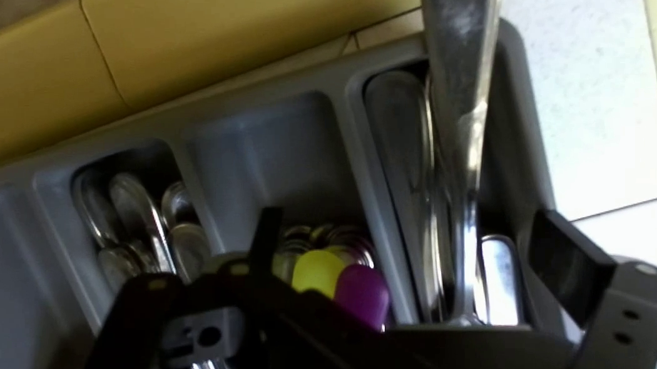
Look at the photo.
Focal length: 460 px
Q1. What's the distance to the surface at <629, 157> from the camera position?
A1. about 19.6 cm

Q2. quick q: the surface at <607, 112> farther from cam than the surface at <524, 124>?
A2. yes

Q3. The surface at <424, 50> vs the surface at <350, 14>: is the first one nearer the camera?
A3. yes

